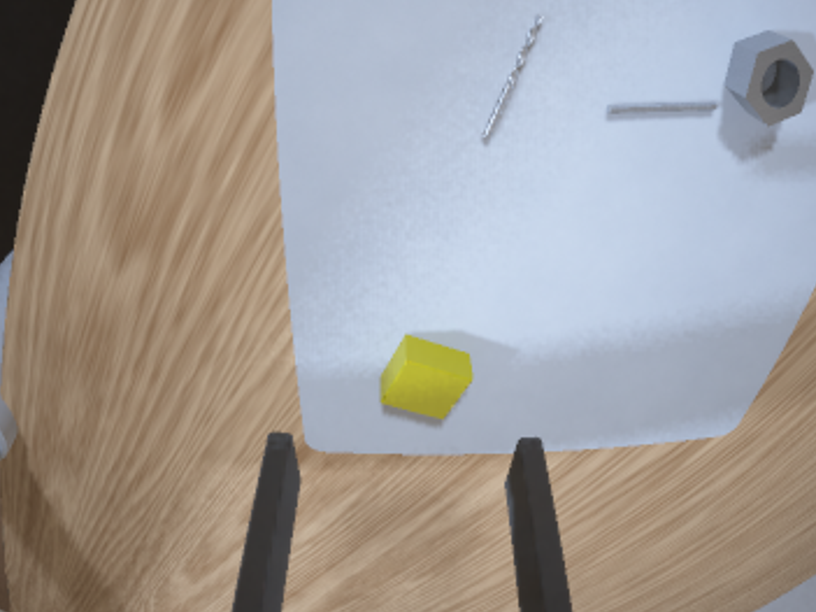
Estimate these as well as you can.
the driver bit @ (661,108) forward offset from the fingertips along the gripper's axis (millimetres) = 126
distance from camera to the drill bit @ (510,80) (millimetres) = 188
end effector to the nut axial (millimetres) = 124
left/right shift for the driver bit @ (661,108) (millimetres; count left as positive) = -99
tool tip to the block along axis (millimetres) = 106
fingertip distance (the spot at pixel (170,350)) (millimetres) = 194
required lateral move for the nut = right
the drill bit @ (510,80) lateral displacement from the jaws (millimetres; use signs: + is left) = -37
